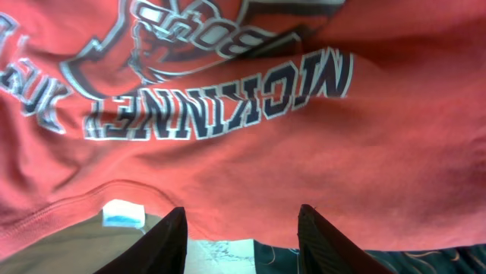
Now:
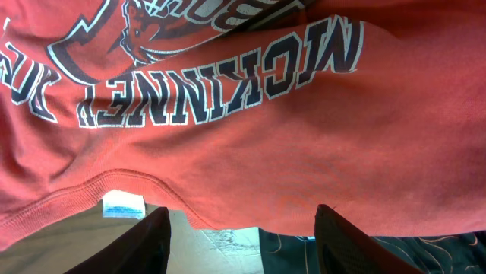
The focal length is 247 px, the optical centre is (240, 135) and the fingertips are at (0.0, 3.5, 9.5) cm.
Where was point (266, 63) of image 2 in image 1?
[265, 87]
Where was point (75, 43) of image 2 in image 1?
[87, 61]
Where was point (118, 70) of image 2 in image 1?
[127, 87]
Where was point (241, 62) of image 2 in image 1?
[242, 85]
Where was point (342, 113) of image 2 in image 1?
[334, 134]
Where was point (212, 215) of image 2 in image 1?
[209, 227]
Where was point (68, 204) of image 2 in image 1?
[70, 213]
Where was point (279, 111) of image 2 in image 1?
[276, 130]
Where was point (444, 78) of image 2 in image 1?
[425, 106]
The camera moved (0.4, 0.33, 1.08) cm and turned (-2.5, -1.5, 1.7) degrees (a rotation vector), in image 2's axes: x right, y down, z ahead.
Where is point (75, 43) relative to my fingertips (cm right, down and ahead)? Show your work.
In image 1: (87, 61)
Lens distortion: small
With the camera's turn undone = (87, 61) rotated by (2.5, 1.5, -1.7) degrees = (92, 55)
Parallax in x = 92 - 75 = 17 px
Pixels from centre = 92 - 240 = -148 px
Depth = (focal length * move right - pixels from centre * move ahead) / parallax = (247 * 0.4 - (-148) * 1.08) / 17 = (98.8 - (-159.84)) / 17 = 258.64 / 17 = 15.2 cm
Right of the camera: about -10.3 cm
Down from the camera: about -5.8 cm
From the fingertips = (right, down, depth) - fingertips = (-10.3, -5.8, 15.2) - (0.0, 3.5, 9.5) = (-10.3, -9.3, 5.7) cm
Would closing now pinch that exact spot? no
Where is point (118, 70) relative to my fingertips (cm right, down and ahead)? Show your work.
In image 1: (127, 87)
Lens distortion: small
With the camera's turn undone = (127, 87) rotated by (2.5, 1.5, -1.7) degrees = (132, 80)
Parallax in x = 132 - 118 = 14 px
Pixels from centre = 132 - 240 = -108 px
Depth = (focal length * move right - pixels from centre * move ahead) / parallax = (247 * 0.4 - (-108) * 1.08) / 14 = (98.8 - (-116.64)) / 14 = 215.44 / 14 = 15.4 cm
Right of the camera = (x - centre x) * depth / focal length = (118 - 240) * 15.4 / 247 = -7.6 cm
Down from the camera = (y - centre y) * depth / focal length = (70 - 135) * 15.4 / 247 = -4.1 cm
From the fingertips = (right, down, depth) - fingertips = (-7.6, -4.1, 15.4) - (0.0, 3.5, 9.5) = (-7.6, -7.6, 5.9) cm
Would closing now pinch that exact spot? no
